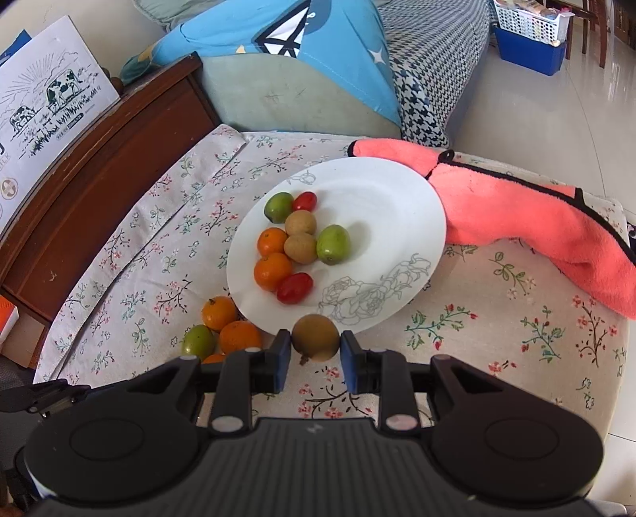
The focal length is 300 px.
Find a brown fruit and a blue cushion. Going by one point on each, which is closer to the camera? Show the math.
Brown fruit: pixel (316, 337), depth ≈ 13.5 cm
Blue cushion: pixel (302, 52), depth ≈ 29.4 cm
Compare the depths: 13.5 < 29.4
Answer: brown fruit
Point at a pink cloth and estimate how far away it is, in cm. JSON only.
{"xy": [537, 215], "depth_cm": 17.4}
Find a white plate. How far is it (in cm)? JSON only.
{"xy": [382, 199], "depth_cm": 27.4}
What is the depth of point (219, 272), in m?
0.299
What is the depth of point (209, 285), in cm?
29.0
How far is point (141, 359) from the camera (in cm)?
26.6
